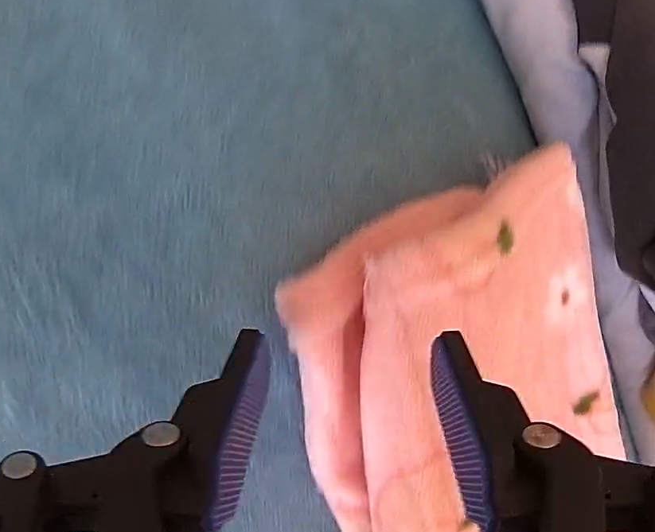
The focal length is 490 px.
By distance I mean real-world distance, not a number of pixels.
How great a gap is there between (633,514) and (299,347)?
10.8cm

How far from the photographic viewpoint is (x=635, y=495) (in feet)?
0.217

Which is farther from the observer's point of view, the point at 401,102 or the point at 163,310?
the point at 401,102

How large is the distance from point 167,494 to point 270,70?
0.143 m

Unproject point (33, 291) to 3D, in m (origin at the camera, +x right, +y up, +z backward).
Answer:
(-0.075, -0.008, -0.108)

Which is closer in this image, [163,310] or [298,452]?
[163,310]

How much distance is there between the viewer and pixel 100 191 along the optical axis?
122 millimetres

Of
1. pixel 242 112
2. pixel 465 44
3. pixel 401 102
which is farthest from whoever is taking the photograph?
pixel 465 44

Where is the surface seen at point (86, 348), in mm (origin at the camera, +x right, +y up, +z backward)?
(-63, -23, -116)

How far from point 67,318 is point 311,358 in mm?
73

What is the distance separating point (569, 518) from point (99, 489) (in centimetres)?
7.4

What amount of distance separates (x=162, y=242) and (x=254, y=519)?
3.54 inches

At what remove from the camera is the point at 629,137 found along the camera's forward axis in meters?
0.221

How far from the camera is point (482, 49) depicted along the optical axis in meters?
0.262

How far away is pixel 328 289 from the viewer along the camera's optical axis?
0.155 metres

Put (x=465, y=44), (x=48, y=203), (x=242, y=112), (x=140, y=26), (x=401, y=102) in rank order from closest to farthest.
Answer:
(x=48, y=203), (x=140, y=26), (x=242, y=112), (x=401, y=102), (x=465, y=44)

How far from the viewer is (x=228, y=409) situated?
88 millimetres

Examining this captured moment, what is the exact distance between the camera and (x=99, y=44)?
4.88 inches

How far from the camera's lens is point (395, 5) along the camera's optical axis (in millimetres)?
216

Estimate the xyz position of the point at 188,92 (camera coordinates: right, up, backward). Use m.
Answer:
(-0.045, 0.054, -0.142)

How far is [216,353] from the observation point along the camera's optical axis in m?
0.140

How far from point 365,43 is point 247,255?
0.114 m

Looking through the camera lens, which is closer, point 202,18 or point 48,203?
point 48,203
